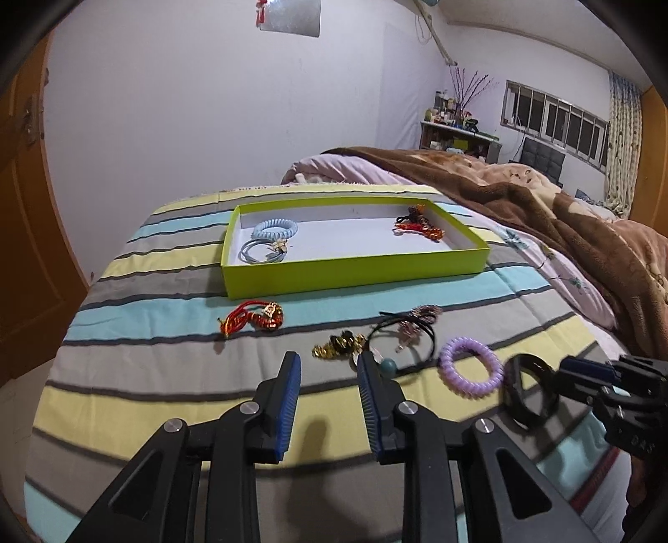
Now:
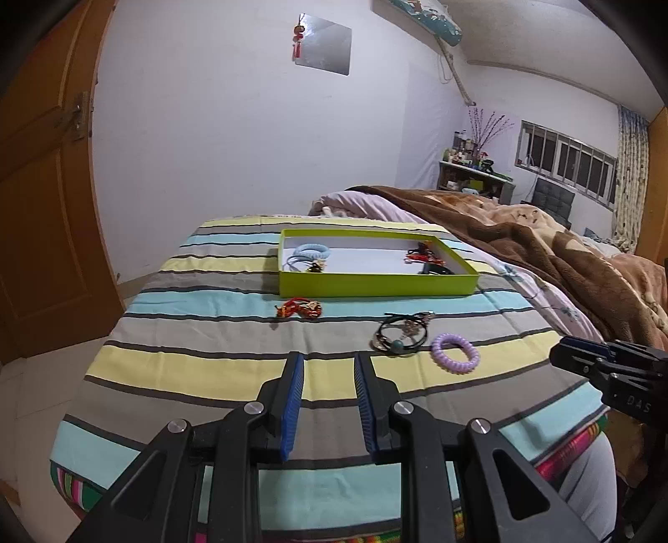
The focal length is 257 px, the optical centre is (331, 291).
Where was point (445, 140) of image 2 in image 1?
[426, 102]
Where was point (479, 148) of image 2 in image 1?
[463, 108]
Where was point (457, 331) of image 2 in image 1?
[470, 332]
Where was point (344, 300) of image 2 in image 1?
[315, 296]
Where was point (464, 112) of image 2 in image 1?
[444, 72]
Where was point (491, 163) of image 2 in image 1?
[475, 122]
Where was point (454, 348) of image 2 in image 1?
[470, 358]
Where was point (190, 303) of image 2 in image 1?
[124, 321]
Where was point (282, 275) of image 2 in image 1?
[225, 272]
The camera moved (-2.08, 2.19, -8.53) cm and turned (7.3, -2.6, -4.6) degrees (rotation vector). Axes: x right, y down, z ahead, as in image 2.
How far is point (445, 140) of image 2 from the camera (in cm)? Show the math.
Match in image 1: (426, 102)
Lens distortion: too large to triangulate
Estimated depth ≈ 209.8 cm
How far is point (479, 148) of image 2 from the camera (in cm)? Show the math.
Match in image 1: (463, 108)
Lens distortion: too large to triangulate
Estimated depth ≈ 212.5 cm
